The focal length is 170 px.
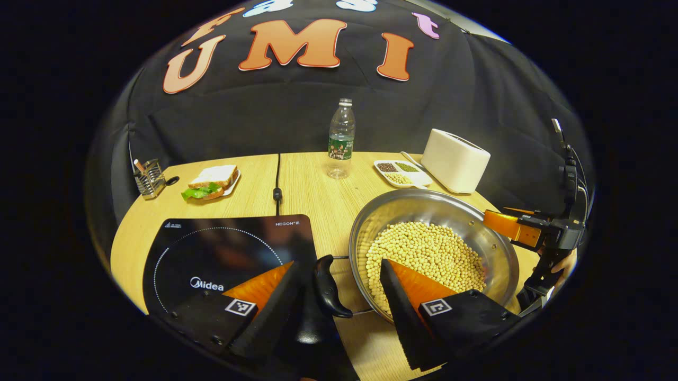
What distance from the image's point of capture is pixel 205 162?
1.644 feet

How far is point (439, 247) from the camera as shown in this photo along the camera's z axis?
243 mm

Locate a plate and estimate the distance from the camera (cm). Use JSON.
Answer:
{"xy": [232, 186], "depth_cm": 37.0}

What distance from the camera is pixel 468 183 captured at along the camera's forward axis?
1.360ft

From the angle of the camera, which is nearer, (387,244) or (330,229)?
(387,244)

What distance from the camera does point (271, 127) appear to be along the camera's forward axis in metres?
0.549

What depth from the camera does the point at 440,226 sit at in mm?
277

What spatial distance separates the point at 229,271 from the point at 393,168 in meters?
0.527

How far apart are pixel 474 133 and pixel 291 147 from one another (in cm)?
106.4

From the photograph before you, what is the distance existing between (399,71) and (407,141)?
379mm

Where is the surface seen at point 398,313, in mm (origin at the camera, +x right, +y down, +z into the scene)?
(38, 87, 78)

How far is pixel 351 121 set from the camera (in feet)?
1.232

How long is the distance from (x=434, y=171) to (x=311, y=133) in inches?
18.79

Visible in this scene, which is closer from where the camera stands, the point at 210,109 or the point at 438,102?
the point at 210,109

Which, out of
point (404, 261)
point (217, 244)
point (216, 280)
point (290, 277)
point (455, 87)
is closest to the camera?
point (290, 277)

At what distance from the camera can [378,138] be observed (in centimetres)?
68.4

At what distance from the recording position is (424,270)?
206 millimetres

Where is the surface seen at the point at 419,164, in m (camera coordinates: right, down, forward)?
(0.304, -0.123, 0.586)
